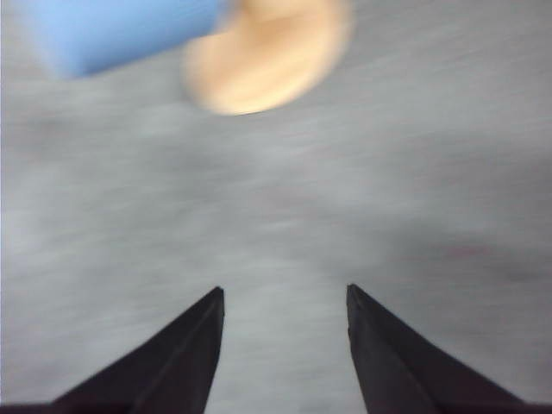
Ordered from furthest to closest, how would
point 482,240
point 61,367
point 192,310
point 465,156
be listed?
point 61,367
point 465,156
point 482,240
point 192,310

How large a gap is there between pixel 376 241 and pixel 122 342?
0.711ft

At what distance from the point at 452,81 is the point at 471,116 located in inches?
1.29

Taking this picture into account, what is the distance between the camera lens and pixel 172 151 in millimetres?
373

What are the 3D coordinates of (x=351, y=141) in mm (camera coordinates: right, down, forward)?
(53, -50, 306)

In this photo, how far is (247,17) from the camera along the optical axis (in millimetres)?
330

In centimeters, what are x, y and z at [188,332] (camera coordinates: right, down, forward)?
(-2.3, 3.0, 9.3)

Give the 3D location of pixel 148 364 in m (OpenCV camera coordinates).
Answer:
(-0.027, 0.032, 0.079)

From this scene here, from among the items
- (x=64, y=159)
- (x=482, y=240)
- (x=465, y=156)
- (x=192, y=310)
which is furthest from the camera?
(x=64, y=159)

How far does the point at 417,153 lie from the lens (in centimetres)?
28.3

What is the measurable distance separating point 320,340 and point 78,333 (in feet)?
0.699

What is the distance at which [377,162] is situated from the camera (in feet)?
0.958

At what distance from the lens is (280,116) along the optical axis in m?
0.341

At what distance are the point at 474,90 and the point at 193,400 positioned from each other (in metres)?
0.280

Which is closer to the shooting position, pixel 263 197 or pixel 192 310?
pixel 192 310

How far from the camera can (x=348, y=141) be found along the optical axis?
12.10 inches

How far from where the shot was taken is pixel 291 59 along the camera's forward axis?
34.3 centimetres

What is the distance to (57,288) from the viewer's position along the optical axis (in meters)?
0.362

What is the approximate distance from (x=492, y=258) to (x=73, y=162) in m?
0.402

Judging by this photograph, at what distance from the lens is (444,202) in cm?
26.5

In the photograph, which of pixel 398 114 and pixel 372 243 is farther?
pixel 398 114

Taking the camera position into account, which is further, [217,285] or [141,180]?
[141,180]

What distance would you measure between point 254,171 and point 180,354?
0.253m
